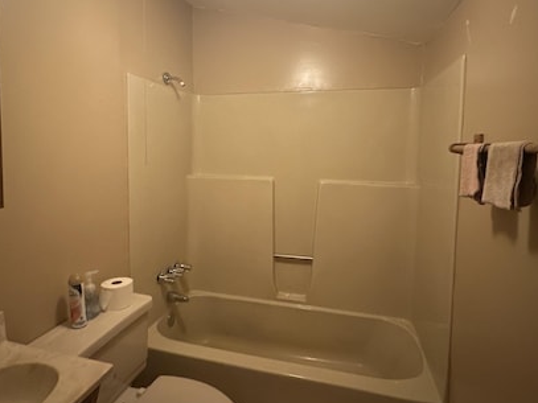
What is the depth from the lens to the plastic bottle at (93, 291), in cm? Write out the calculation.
Edge pixels: (89, 270), (93, 318)
Actual size across the line of sight: about 20.0 cm
Size in the image = sqrt((93 - 89)^2 + (318 - 270)^2) = 48 px
Focal length: about 330 px
Distance = focal length * actual size / size in the image = 330 * 20.0 / 48 = 137.5 cm
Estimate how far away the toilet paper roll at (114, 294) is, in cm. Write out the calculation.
Edge pixels: (116, 277), (116, 310)
Actual size across the line of sight: about 14.8 cm
Size in the image = 310 - 277 = 33 px
Distance = focal length * actual size / size in the image = 330 * 14.8 / 33 = 148.0 cm
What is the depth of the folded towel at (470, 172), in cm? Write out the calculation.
Edge pixels: (473, 142), (470, 198)
Actual size across the line of sight: about 18.4 cm
Size in the image = sqrt((473 - 470)^2 + (198 - 142)^2) = 56 px
Distance = focal length * actual size / size in the image = 330 * 18.4 / 56 = 108.4 cm
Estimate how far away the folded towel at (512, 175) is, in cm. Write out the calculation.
Edge pixels: (508, 141), (508, 209)
Actual size across the line of sight: about 18.2 cm
Size in the image = 209 - 141 = 68 px
Distance = focal length * actual size / size in the image = 330 * 18.2 / 68 = 88.3 cm
